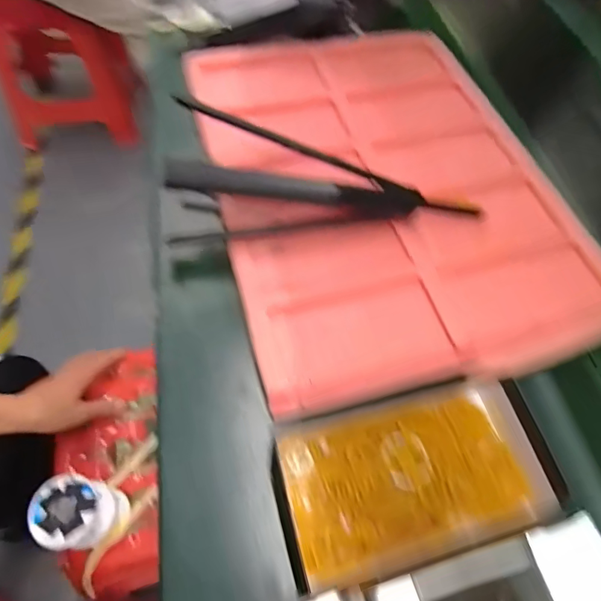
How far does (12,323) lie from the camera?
1.285m

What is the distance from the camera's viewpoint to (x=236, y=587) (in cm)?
38.2

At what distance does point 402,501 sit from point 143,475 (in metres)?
0.389

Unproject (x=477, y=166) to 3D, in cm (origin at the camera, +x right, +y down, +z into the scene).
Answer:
(21.0, -15.9, 52.5)

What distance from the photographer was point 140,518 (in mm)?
577

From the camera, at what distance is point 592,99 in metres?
0.770

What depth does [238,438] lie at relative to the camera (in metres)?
0.412

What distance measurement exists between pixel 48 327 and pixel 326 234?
47.58 inches

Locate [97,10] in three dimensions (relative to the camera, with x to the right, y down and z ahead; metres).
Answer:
(-0.501, -0.717, 1.098)

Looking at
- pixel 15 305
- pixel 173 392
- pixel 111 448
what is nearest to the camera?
pixel 173 392

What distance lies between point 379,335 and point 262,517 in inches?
7.48

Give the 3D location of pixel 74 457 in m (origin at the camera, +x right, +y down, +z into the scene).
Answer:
(-0.291, 0.202, 0.598)

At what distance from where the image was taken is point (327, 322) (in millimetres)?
427

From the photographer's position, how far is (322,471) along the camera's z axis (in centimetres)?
35.9

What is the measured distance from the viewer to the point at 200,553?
38.8cm

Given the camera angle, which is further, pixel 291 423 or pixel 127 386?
pixel 127 386

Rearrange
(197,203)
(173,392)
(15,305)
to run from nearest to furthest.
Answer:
(173,392)
(197,203)
(15,305)

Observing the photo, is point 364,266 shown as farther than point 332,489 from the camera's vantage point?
Yes

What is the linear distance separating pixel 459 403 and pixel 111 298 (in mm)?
1241

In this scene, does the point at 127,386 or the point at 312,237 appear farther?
the point at 127,386

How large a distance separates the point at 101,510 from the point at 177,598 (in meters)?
0.193

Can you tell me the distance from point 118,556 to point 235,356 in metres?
0.310

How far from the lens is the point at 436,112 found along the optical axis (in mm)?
579
